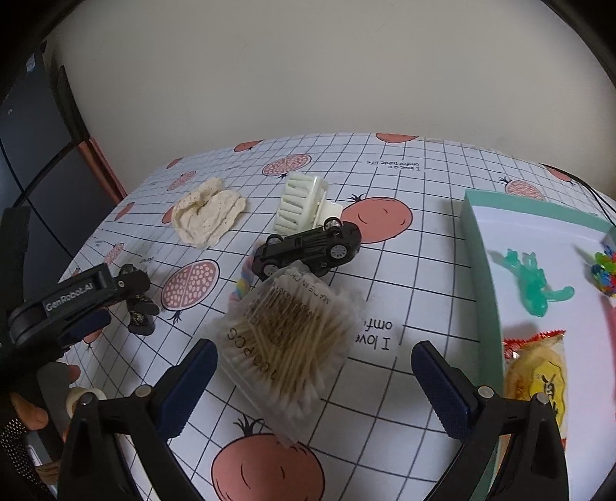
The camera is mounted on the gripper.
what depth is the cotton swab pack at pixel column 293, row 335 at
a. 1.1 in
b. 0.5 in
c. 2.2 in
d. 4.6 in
d
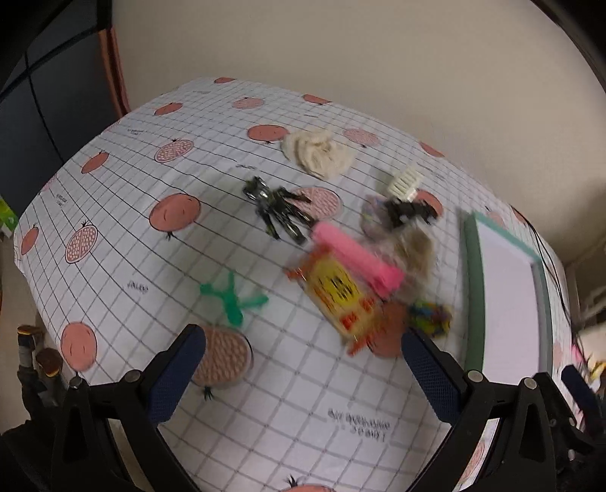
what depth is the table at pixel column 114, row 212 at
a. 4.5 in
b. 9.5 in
b
